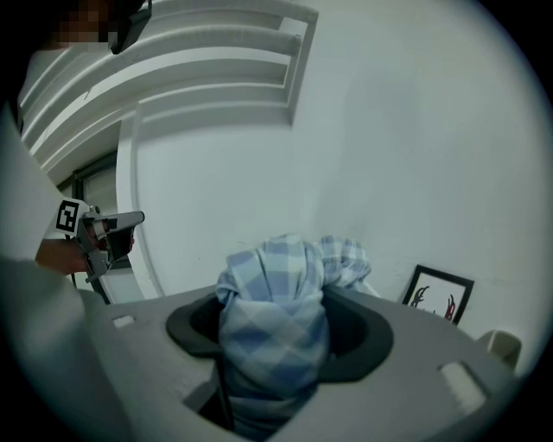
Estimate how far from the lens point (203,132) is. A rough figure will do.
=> Approximately 0.59 m
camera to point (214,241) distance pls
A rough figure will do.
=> Approximately 0.65 m
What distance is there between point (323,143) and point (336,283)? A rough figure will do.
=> Approximately 0.60 m
